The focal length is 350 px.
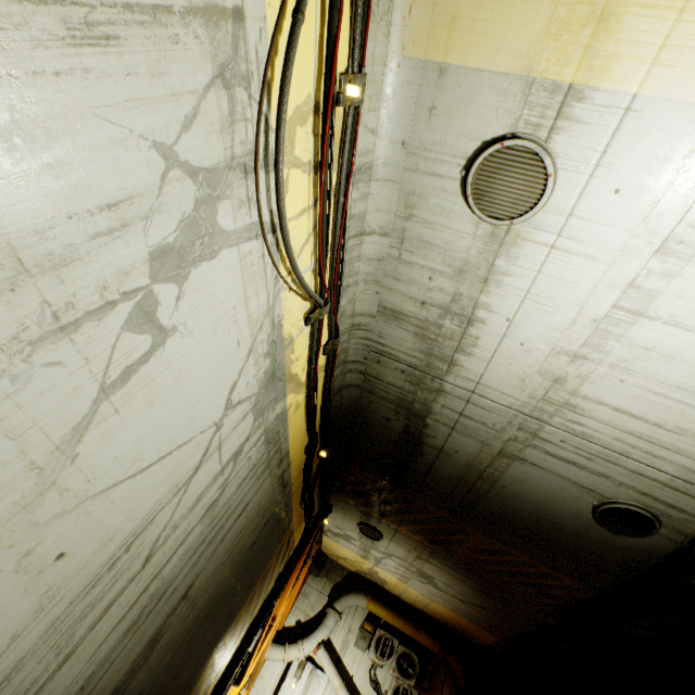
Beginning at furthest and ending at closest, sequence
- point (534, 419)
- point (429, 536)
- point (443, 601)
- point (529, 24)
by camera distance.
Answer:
1. point (443, 601)
2. point (429, 536)
3. point (534, 419)
4. point (529, 24)

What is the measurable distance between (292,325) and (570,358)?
3389 millimetres

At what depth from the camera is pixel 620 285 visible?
3537 mm

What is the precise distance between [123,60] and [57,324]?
3.75ft

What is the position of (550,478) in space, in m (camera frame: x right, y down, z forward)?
(3.30, 2.13, 5.67)

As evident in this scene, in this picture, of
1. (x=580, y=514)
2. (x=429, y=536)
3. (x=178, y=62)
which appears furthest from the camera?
(x=429, y=536)

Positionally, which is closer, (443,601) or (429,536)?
(429,536)

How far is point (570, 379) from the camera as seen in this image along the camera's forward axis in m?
4.43

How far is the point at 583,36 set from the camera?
8.68 ft

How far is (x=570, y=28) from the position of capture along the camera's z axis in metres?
2.65

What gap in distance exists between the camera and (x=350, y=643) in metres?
12.3

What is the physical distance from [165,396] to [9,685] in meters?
1.91

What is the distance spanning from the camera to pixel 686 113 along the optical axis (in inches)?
104

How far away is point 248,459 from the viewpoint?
405 centimetres

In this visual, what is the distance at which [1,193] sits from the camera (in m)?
1.23

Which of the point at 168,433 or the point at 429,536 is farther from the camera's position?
the point at 429,536

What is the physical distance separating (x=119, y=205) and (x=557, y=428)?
18.4 ft

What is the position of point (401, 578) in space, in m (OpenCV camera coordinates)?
(1.82, 7.81, 11.76)

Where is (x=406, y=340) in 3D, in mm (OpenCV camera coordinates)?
(900, -107, 5285)

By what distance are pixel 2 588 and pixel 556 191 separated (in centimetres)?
492

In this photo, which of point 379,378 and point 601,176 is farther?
point 379,378

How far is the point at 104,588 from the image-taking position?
101 inches

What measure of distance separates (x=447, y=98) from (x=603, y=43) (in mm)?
1176
